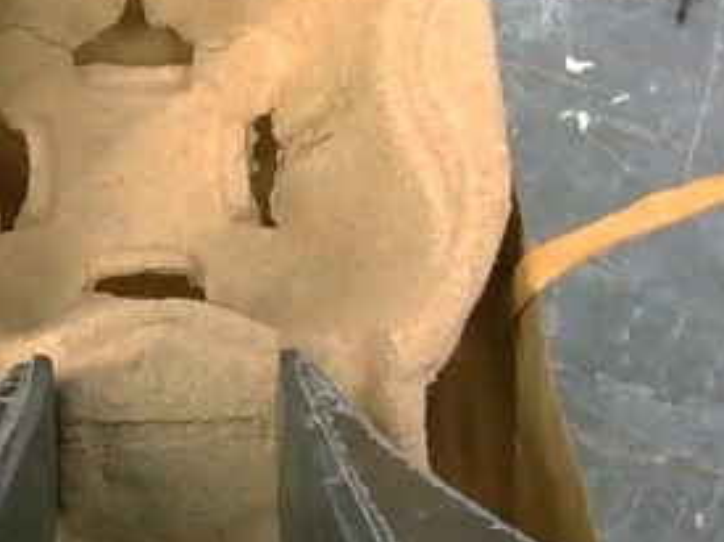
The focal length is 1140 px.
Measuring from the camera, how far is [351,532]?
3.61 inches

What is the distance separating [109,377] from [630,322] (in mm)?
328

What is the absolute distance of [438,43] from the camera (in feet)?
0.563

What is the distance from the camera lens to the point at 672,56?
481 millimetres

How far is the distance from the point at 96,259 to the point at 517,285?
0.231ft

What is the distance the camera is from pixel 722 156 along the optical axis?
1.529 ft

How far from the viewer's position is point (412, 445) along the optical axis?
0.155 metres

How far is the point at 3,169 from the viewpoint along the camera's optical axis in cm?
19.3

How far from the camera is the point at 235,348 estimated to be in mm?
152

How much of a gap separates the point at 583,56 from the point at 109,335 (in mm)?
369

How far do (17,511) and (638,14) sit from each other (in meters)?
0.430

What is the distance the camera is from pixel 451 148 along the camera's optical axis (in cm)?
16.6

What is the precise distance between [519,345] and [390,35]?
5.2 cm

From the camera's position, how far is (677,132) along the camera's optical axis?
47.0 centimetres

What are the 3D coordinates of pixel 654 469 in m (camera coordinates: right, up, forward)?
(0.102, -0.071, 0.429)

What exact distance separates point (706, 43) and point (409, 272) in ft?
1.167

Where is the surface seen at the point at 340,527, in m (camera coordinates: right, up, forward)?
(-0.002, -0.021, 0.094)

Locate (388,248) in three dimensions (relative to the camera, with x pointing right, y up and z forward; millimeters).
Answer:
(3, 3, 169)
